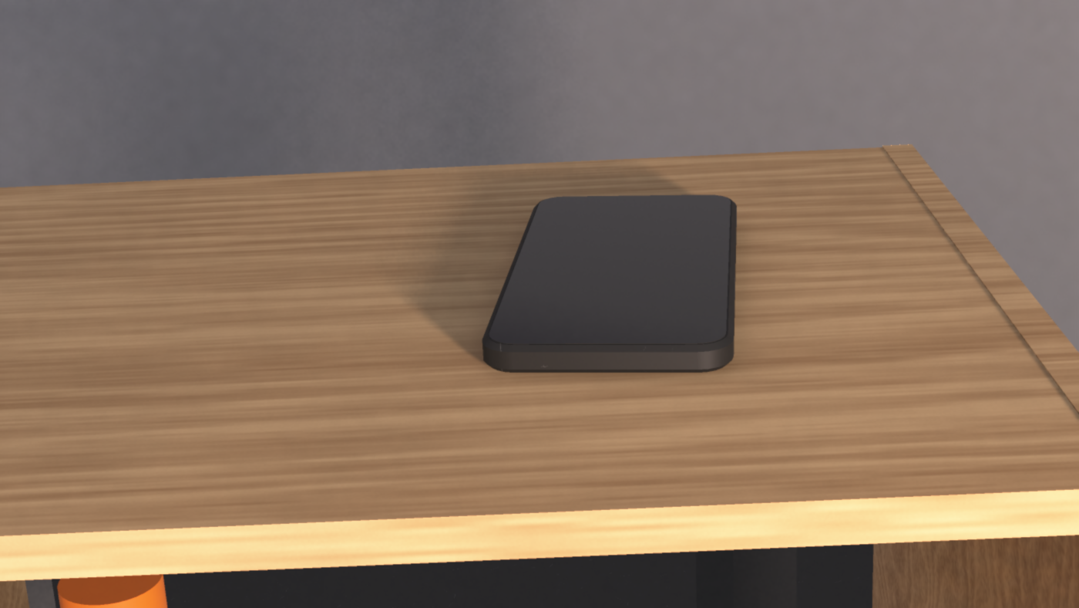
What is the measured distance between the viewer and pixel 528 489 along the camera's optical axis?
40.0 centimetres

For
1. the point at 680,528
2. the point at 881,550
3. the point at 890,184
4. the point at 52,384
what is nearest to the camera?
the point at 680,528

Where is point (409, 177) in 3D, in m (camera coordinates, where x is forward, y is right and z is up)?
(0.654, -0.049, 0.047)

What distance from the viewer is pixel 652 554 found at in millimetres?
3131

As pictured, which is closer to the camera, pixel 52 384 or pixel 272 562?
pixel 272 562

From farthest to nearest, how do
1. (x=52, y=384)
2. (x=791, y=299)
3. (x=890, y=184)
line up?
(x=890, y=184), (x=791, y=299), (x=52, y=384)

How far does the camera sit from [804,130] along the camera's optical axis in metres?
3.19

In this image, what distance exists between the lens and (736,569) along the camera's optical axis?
165.5 cm

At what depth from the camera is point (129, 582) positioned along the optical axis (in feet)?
1.66

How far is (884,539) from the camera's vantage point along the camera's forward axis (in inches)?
15.42

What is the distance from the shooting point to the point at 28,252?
23.16 inches

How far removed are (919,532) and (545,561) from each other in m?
2.77

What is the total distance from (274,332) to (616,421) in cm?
12.1

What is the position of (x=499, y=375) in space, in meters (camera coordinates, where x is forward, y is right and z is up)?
(0.466, -0.011, -0.019)

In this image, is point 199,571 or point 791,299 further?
point 791,299

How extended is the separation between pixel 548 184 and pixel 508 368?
18.3cm

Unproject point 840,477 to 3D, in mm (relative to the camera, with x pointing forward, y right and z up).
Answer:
(399, 69, -40)

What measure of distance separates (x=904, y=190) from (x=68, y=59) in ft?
12.71

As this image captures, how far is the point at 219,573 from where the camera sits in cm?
313.8

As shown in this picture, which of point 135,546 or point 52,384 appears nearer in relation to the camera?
point 135,546

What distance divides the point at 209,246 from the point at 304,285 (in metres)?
0.06

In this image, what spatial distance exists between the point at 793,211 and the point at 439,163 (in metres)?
3.12

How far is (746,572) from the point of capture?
166.5cm
